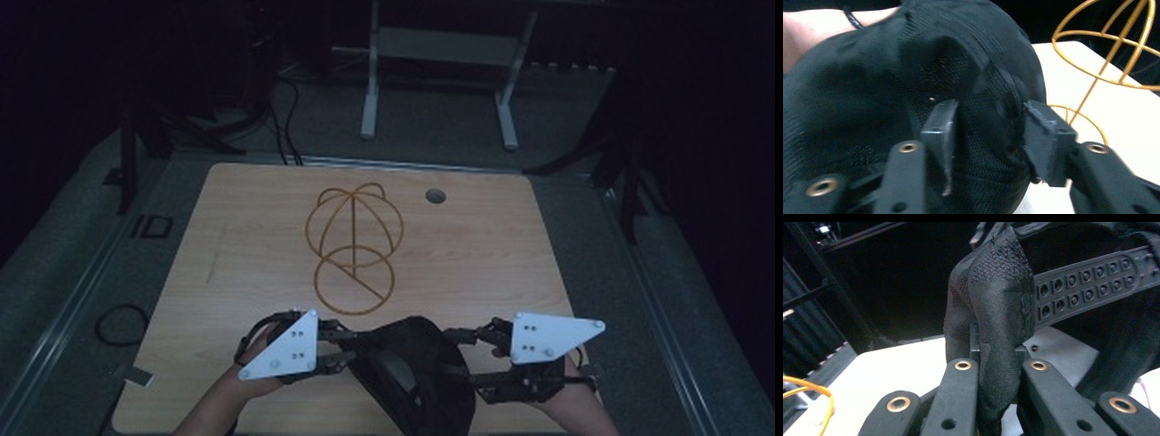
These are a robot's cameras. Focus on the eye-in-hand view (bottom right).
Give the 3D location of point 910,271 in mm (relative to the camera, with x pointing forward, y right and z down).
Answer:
(1057, -335, -316)

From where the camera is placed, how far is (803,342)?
195.8 cm

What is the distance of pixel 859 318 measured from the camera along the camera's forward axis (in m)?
1.233

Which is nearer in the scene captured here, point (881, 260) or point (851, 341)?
point (881, 260)

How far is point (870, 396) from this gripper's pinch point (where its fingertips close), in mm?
455

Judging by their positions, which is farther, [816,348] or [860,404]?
[816,348]

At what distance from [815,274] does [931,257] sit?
29.03 inches

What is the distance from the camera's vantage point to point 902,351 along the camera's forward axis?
59.9cm

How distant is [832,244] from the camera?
102.6 centimetres

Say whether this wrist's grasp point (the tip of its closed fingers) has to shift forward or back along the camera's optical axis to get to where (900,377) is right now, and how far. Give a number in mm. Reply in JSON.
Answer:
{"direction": "forward", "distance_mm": 374}

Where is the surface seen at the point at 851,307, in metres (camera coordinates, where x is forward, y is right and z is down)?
(1.195, -0.751, -0.132)

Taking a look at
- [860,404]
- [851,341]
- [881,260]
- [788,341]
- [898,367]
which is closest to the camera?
[860,404]

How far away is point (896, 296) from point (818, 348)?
158.2 centimetres

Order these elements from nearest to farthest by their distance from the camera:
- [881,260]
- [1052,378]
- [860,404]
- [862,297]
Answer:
[1052,378]
[860,404]
[881,260]
[862,297]

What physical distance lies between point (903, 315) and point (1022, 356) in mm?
1253

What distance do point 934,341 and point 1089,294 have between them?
52.7cm

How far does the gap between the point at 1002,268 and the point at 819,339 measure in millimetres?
2620

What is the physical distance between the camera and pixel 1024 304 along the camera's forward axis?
0.080 metres

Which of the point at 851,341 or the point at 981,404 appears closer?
the point at 981,404

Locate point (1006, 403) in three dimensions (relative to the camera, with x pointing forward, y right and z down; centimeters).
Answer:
(6.9, 1.2, 2.6)

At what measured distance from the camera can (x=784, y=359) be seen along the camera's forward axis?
181.2 centimetres

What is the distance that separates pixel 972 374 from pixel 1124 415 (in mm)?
45

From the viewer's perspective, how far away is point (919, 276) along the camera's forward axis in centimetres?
106.4

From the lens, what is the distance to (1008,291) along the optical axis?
75 mm

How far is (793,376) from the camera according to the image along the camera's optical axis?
190.3cm

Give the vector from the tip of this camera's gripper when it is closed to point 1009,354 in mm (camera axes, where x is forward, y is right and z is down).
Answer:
(-42, 5, 2)

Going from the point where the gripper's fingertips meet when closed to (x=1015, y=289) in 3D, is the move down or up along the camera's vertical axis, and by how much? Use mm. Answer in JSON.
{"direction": "up", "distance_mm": 23}
